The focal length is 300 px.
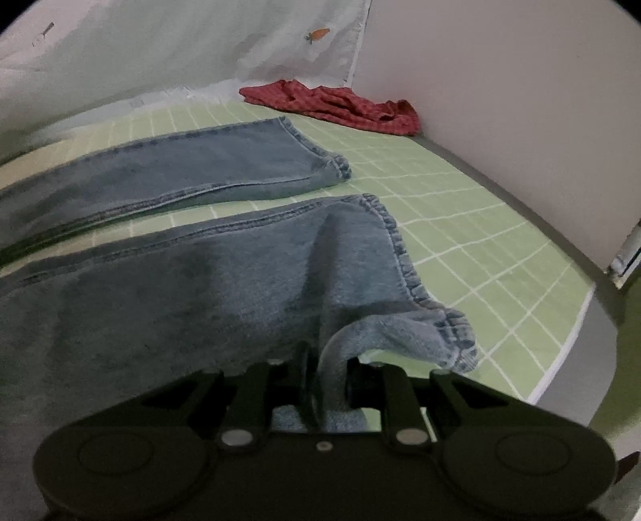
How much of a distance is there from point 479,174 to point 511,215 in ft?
0.439

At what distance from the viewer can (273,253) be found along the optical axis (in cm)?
21.4

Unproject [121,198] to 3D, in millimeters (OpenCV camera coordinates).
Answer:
(-197, -75, 230)

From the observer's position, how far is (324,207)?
264 millimetres

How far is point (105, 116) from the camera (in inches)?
15.63

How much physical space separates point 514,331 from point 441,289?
0.071 meters

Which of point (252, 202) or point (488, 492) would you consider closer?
point (488, 492)

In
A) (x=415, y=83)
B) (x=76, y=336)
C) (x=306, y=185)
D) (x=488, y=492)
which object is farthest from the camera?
(x=415, y=83)

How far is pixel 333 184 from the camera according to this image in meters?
0.305

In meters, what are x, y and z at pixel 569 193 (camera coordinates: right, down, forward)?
(0.390, -0.134, 0.343)

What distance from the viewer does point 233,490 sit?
3.9cm

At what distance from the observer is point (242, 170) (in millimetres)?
297

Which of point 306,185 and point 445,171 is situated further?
point 445,171

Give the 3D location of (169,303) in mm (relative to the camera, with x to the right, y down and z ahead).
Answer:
(-98, 17, 168)

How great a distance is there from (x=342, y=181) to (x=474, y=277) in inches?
6.84

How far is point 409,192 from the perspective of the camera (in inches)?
13.35

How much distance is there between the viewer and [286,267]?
0.207m

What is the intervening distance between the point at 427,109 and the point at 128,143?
546 millimetres

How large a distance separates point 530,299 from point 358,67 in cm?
67.7

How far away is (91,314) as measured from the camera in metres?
0.147

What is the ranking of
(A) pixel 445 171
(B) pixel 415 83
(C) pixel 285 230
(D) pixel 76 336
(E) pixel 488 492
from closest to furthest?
(E) pixel 488 492
(D) pixel 76 336
(C) pixel 285 230
(A) pixel 445 171
(B) pixel 415 83

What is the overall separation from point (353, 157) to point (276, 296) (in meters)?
0.277

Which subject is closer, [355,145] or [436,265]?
[436,265]
